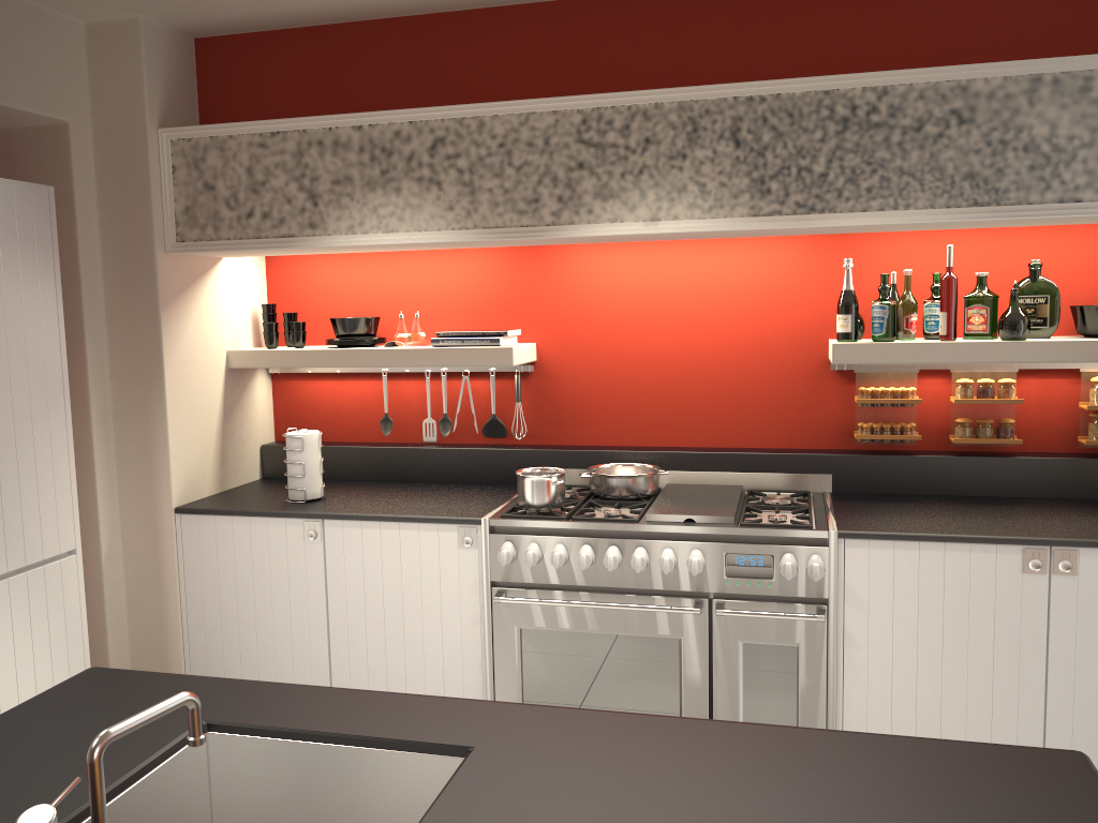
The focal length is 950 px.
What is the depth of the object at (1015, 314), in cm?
358.3
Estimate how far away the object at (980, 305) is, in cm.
372.6
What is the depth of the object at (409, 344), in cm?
433.4
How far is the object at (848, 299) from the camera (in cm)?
375.6
